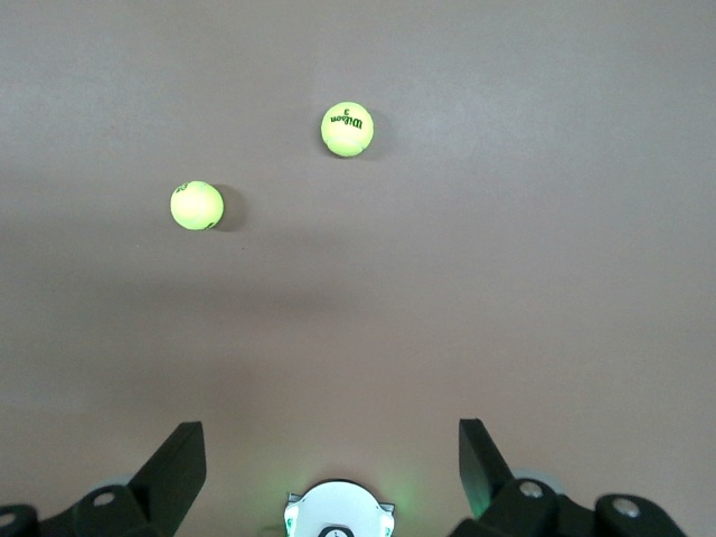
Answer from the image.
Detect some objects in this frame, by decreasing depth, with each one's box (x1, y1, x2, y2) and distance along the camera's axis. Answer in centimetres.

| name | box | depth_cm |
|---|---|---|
| yellow tennis ball | [170, 181, 224, 230] | 56.5 |
| yellow tennis ball | [321, 102, 374, 157] | 54.3 |

